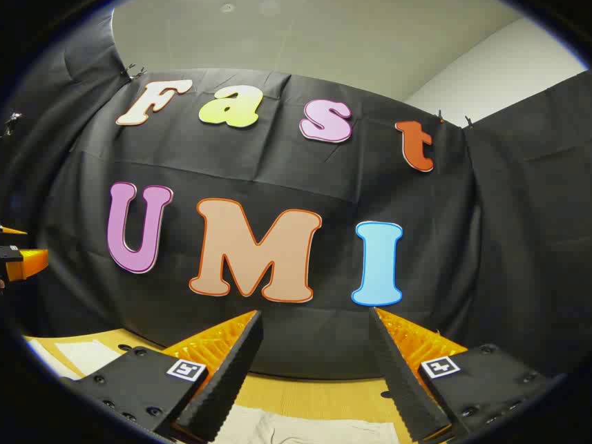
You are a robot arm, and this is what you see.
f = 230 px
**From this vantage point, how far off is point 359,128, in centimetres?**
about 78.8 cm

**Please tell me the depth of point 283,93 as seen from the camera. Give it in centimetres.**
about 77.2 cm

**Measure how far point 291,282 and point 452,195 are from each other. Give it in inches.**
about 31.1 in

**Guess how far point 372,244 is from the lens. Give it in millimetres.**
about 663 mm

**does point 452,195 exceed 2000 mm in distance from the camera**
nope

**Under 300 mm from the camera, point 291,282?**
nope

